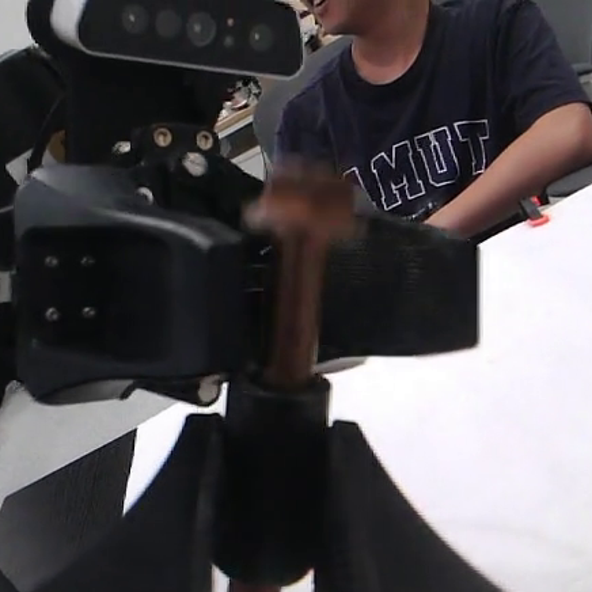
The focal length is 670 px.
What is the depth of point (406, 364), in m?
0.572
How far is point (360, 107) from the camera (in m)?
1.003
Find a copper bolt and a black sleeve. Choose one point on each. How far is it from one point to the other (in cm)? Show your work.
Copper bolt: at (298, 299), depth ≈ 10.2 cm
Black sleeve: at (270, 477), depth ≈ 10.5 cm
Offset in the image plane ≈ 2.8 cm
Depth offset = 10.5 - 10.2 = 0.3 cm
Total distance = sqrt(offset in the image plane^2 + depth offset^2) = sqrt(2.8^2 + 0.3^2) = 2.8 cm
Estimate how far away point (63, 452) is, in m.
2.894
